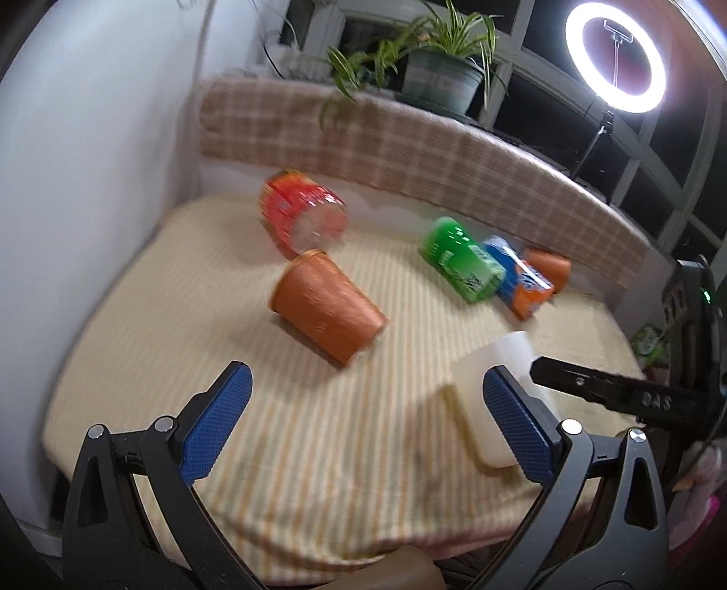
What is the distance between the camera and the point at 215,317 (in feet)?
0.788

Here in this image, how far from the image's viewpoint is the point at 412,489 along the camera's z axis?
16.7 cm

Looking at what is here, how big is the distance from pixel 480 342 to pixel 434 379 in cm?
8.9

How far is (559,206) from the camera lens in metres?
0.380

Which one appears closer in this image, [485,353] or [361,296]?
[485,353]

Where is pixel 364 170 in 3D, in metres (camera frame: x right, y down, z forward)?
(-0.001, -0.173, 0.389)

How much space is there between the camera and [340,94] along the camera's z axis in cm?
31.5

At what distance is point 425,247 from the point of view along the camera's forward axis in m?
0.390

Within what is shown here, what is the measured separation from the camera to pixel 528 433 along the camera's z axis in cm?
6.9

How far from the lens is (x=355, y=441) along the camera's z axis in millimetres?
190

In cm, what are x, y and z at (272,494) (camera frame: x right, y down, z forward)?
(-6.3, 14.0, 14.3)

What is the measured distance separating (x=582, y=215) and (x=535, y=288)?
21.8cm

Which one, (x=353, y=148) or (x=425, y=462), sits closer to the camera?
(x=425, y=462)

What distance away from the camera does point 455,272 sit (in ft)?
1.165

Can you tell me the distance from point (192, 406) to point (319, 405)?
14.7 centimetres

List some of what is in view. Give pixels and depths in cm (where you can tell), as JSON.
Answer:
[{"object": "checked cloth wall", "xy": [409, 150], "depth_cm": 36.3}, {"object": "orange paper cup", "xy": [325, 304], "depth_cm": 21.6}, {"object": "red bottle", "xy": [301, 213], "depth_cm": 29.0}, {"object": "white wall", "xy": [68, 181]}]

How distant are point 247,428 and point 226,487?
51mm

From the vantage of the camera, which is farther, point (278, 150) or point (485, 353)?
point (278, 150)
